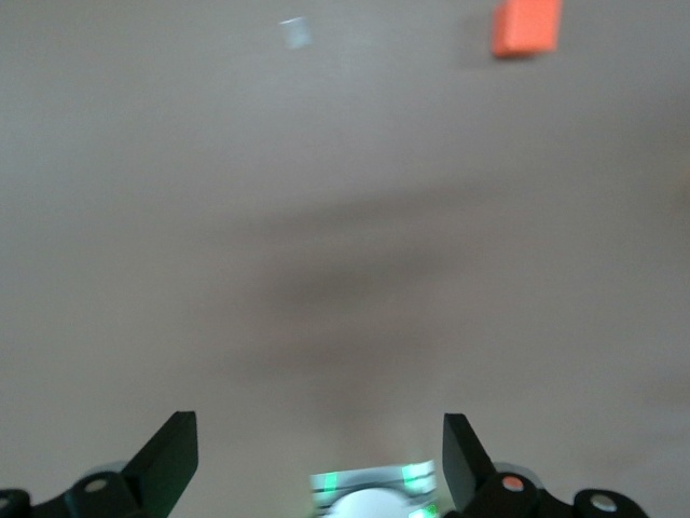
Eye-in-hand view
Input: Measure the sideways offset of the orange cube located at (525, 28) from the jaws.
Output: Just about 19.1 cm to the right.
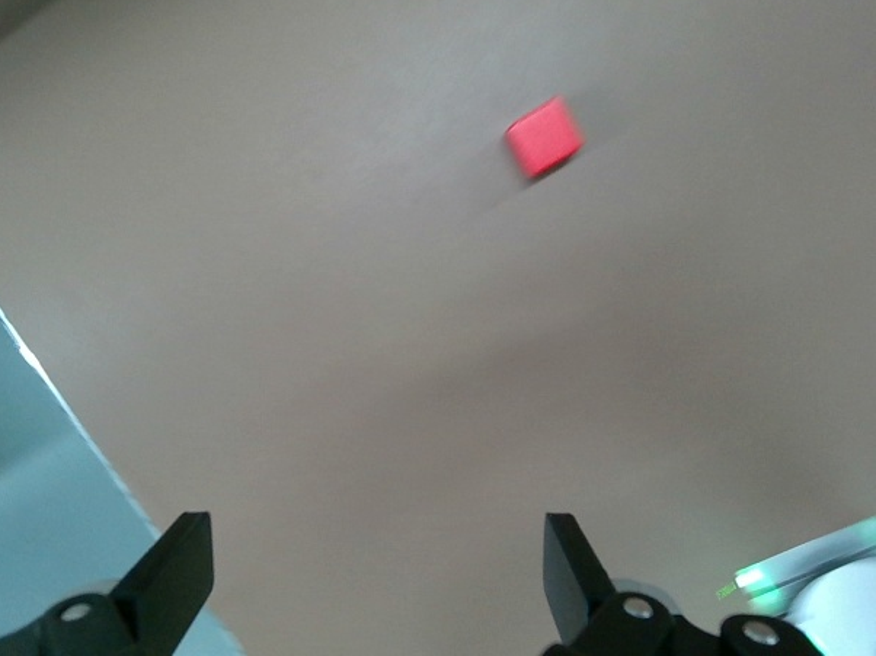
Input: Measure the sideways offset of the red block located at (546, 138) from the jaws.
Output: Just about 12.7 cm to the right.
